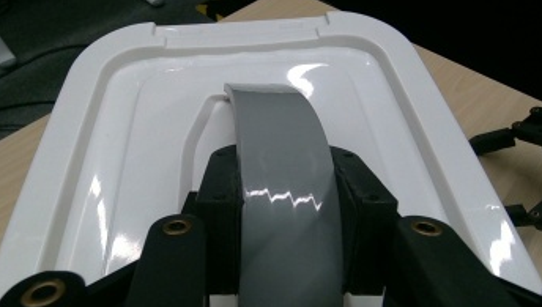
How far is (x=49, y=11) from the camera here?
1.69 m

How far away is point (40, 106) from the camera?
4.221ft

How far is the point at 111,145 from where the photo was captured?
0.14 meters

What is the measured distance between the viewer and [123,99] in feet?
0.51

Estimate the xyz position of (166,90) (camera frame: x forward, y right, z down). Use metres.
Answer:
(0.158, -0.049, -0.030)

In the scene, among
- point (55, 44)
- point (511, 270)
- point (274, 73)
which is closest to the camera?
point (511, 270)

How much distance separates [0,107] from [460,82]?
1534mm

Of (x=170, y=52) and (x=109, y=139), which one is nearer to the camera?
(x=109, y=139)

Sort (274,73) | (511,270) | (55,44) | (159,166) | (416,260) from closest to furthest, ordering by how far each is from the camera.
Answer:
(416,260) → (511,270) → (159,166) → (274,73) → (55,44)

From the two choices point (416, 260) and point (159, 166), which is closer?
point (416, 260)

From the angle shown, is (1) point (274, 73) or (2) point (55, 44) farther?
(2) point (55, 44)

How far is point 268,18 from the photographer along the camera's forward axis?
1.829 feet

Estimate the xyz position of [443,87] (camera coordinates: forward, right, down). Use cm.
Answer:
(47.0, 23.0, -8.9)

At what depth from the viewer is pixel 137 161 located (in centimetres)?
13.1

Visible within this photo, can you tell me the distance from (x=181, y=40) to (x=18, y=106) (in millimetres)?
1462

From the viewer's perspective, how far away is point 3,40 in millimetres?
1532

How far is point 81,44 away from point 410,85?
5.692 feet

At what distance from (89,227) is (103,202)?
0.01 meters

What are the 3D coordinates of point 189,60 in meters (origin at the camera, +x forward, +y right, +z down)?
(0.168, -0.040, -0.046)

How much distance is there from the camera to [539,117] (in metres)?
0.35

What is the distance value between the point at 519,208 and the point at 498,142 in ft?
0.29

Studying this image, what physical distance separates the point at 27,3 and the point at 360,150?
2211 mm

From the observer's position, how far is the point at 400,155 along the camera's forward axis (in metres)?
0.13
